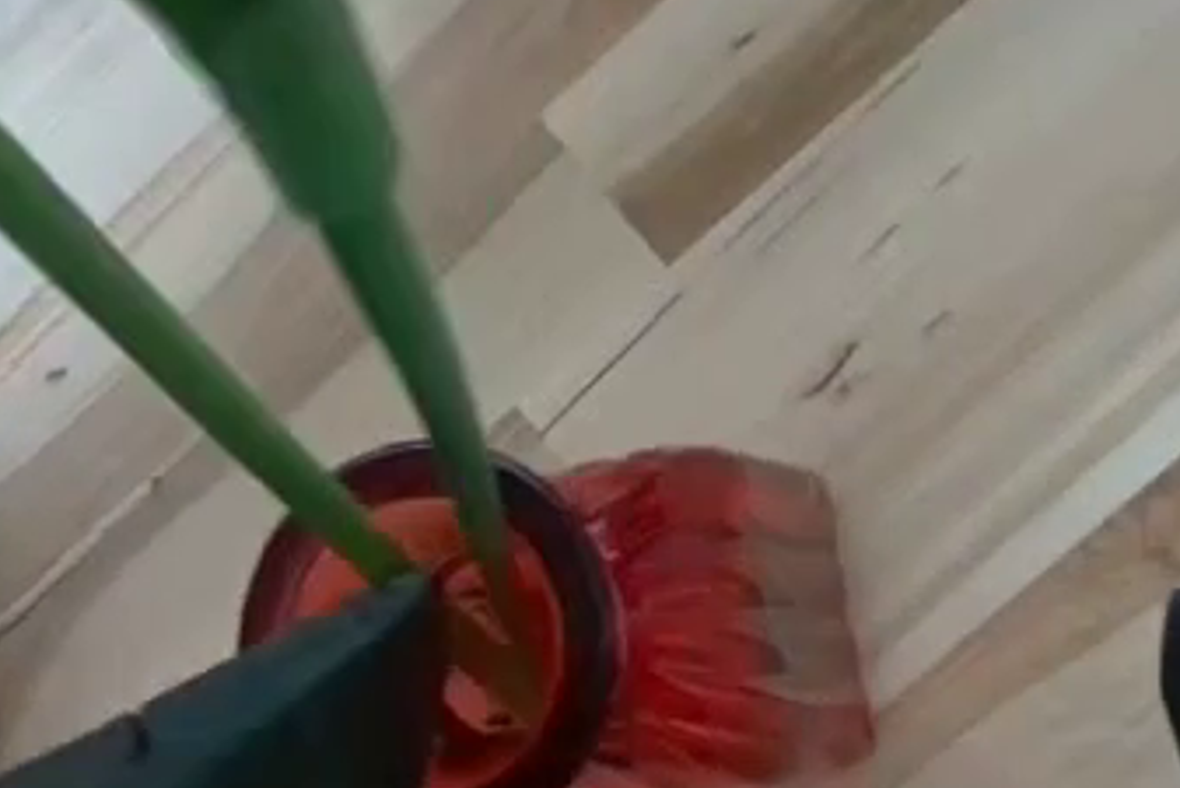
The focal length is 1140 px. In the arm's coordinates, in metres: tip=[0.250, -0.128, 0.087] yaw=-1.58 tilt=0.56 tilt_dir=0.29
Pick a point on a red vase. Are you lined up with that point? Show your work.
Red vase: pixel (691, 646)
Where the gripper would land: (875, 647)
Error right in the picture ≈ -0.017 m
Error up in the picture ≈ 0.000 m
Picture right, in the arm's axes = (cos(yaw), sin(yaw)) = (cos(-1.58), sin(-1.58)) = (-0.009, -1.000)
Picture up, in the arm's axes = (-sin(yaw), cos(yaw)) = (1.000, -0.009)
Move = error right × picture right + error up × picture up = -0.017 × (-0.009, -1.000) + 0.000 × (1.000, -0.009) = (0.000, 0.017) m
New position = tip + move = (0.250, -0.128) + (0.000, 0.017) = (0.250, -0.111) m
Length of the move = √(0.000² + 0.017²) = 0.017 m
Lined up (within 0.02 m)? 0.017 < 0.02, so yes
